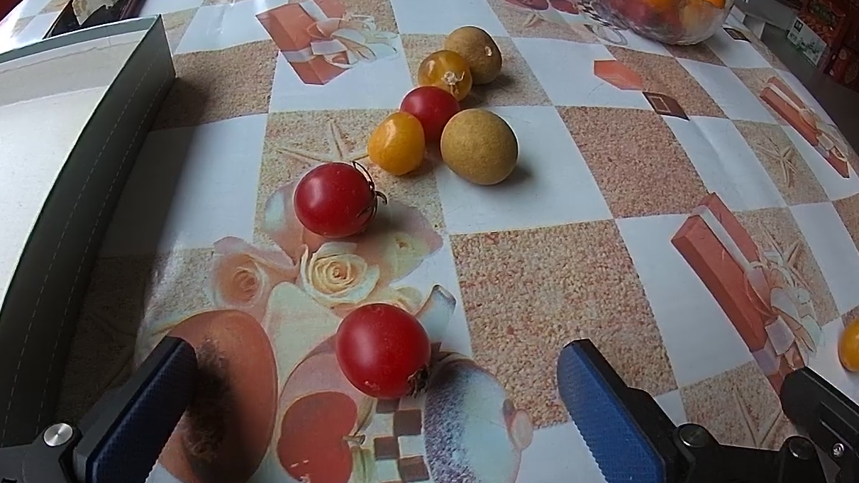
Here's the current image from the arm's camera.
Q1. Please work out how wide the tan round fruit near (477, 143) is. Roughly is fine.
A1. I'd estimate 3 centimeters.

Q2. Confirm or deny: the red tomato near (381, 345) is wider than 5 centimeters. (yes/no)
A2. no

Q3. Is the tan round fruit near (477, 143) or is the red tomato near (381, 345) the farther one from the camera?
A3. The tan round fruit, it's more distant.

